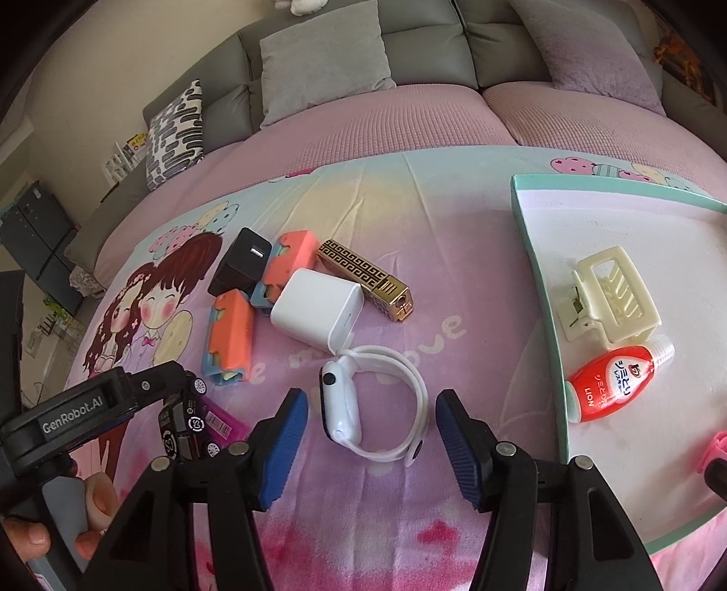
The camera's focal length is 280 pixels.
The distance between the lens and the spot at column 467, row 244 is 18.0 centimeters.
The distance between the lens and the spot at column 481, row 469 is 6.3 centimeters.
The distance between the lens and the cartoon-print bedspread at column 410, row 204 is 22.4 centimeters.
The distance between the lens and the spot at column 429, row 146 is 32.8 centimeters.
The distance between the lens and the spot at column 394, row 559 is 8.2 centimeters.
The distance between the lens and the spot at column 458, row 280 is 16.5 centimeters.
